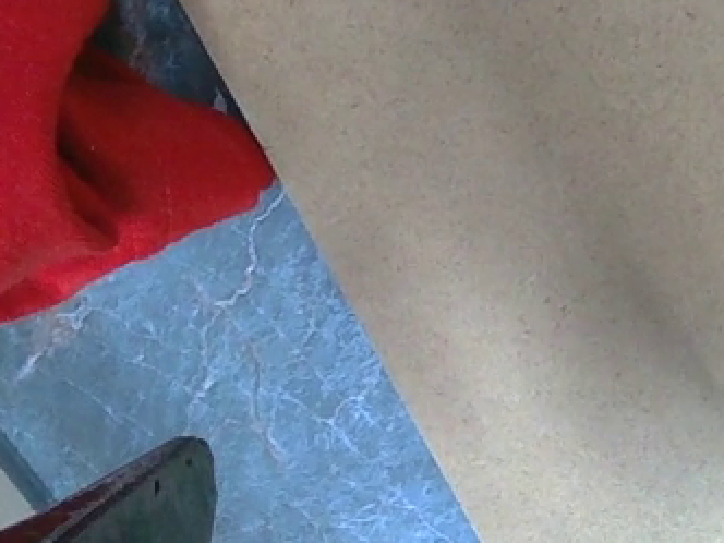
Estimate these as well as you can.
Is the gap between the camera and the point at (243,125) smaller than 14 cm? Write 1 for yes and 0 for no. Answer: 0
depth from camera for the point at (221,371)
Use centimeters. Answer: roughly 21.3 cm
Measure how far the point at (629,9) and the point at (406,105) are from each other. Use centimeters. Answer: roughly 4.2 cm
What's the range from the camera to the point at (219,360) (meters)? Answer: roughly 0.212 m
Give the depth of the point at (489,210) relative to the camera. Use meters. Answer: roughly 0.164 m
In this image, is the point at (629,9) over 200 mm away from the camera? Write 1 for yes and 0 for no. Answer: 0
